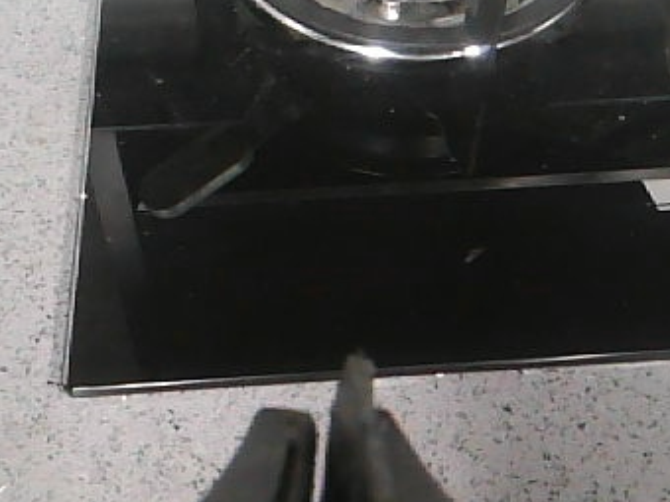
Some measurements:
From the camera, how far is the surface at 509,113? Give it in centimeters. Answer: 40.6
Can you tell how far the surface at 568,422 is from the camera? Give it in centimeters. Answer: 32.1
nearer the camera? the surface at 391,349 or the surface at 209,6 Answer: surface at 391,349
